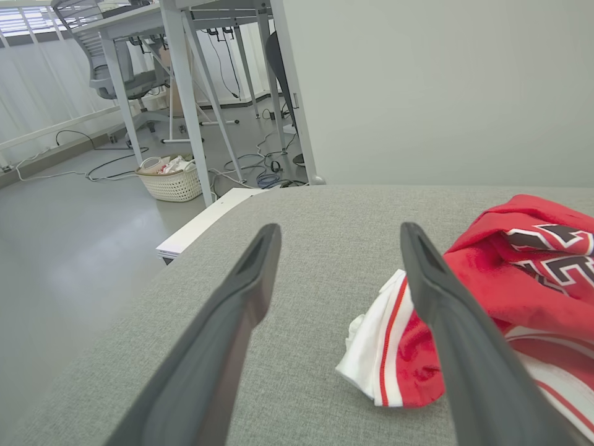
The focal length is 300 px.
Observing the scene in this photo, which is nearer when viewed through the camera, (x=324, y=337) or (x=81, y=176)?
(x=324, y=337)

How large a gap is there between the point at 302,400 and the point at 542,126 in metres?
0.580

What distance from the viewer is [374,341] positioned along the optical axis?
0.191m

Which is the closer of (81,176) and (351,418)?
(351,418)

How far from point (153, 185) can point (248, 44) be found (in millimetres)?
1614

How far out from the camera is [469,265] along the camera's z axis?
0.671 ft

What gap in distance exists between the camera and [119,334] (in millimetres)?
309

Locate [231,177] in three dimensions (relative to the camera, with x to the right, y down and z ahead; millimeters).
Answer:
(-325, -229, 1534)

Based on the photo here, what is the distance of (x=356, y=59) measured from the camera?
0.564 metres

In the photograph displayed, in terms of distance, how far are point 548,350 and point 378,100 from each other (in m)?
0.533

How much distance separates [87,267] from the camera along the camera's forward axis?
3.765 ft

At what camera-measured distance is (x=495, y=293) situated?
172 millimetres

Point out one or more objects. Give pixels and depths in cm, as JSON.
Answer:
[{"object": "basket", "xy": [171, 182], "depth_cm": 133.0}]

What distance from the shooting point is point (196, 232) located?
31.98 inches

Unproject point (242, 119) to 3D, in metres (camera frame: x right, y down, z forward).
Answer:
(-0.448, -0.854, 2.511)

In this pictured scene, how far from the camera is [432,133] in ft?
1.884

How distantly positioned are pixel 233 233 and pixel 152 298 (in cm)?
12.3

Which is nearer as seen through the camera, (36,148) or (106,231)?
(106,231)
